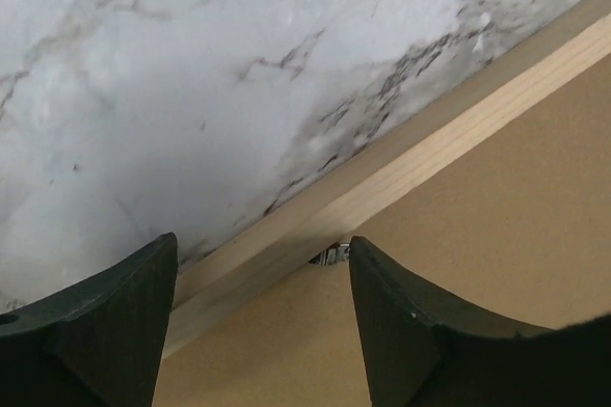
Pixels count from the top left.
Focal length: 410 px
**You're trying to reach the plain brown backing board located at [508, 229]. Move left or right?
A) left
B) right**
B

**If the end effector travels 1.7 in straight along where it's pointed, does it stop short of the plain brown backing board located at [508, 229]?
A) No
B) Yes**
A

